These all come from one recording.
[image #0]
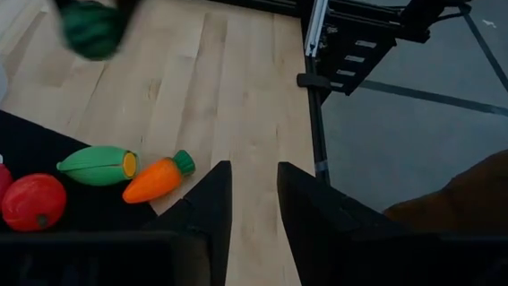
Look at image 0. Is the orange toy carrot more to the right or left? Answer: left
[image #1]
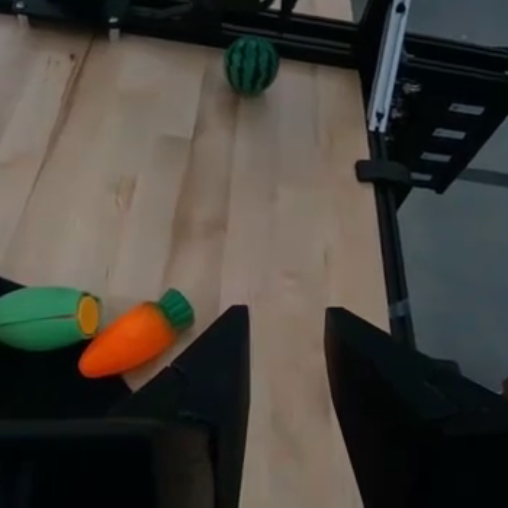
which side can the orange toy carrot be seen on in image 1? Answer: left
